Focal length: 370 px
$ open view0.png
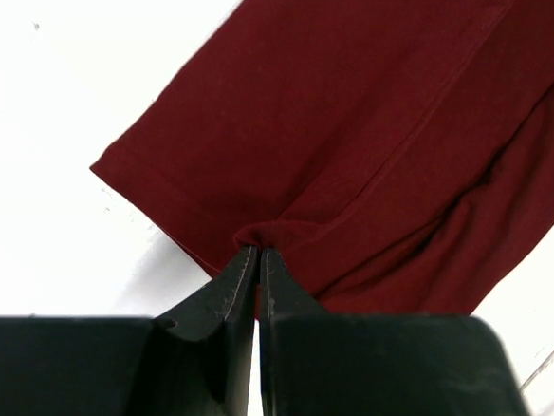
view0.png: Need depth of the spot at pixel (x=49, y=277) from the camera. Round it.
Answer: 0.22 m
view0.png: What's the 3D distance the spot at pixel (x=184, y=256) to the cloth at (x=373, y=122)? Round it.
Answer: 0.15 m
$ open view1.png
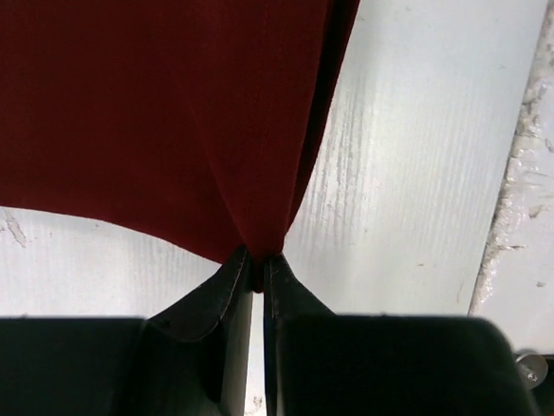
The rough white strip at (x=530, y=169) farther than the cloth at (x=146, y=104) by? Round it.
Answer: 0.07 m
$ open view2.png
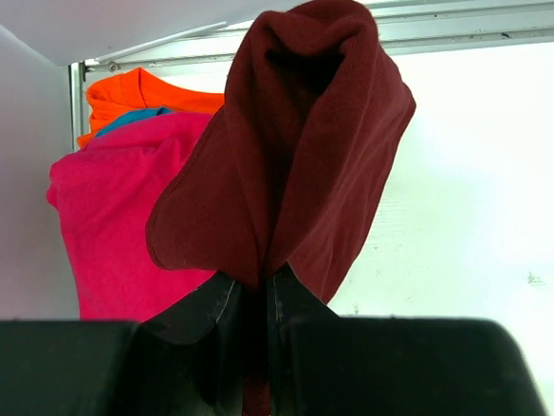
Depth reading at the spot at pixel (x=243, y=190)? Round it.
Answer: 0.12 m
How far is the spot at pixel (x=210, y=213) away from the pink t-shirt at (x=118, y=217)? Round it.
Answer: 0.28 m
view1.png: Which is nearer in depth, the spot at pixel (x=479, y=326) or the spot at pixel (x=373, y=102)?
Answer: the spot at pixel (x=479, y=326)
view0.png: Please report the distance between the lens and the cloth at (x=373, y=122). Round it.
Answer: 0.24 m
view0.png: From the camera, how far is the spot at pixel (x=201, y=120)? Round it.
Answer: 0.22 m
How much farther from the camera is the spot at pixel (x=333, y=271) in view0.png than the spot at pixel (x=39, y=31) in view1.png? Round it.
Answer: 0.09 m
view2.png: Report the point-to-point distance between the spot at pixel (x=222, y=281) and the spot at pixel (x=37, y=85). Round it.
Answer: 0.46 m
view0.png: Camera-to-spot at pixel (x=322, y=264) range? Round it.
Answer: 0.25 m
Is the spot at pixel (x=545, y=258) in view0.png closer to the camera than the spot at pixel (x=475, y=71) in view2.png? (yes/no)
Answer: yes
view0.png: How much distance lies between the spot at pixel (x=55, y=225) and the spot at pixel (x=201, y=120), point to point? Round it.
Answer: 0.11 m
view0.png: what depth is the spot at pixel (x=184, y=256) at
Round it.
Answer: 0.23 m
